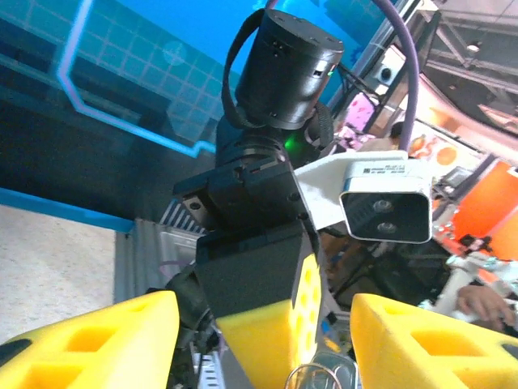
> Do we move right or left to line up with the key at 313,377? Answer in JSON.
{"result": "right"}
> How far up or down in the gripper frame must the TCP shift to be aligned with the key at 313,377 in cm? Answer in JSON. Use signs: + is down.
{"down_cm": 5.5}
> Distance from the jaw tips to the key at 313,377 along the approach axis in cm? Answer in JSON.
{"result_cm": 1.5}
